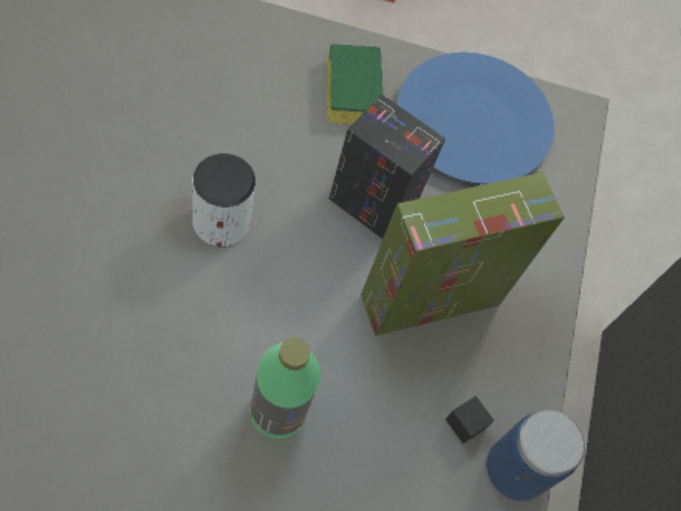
camera range to the box near <384, 163> ... 3.5 ft
real distance the bottle near <284, 387> to the box near <384, 163> ... 1.0 ft
the bottle near <284, 387> z-depth ... 3.1 ft
camera range to the sponge near <352, 81> ... 4.2 ft
distant one of the spot at <556, 466>, the spot at <437, 129> ... the spot at <437, 129>
far object the spot at <503, 155> vs the can near <223, 198> ... the spot at <503, 155>
camera-to-spot at <523, 130> distance ... 4.3 ft
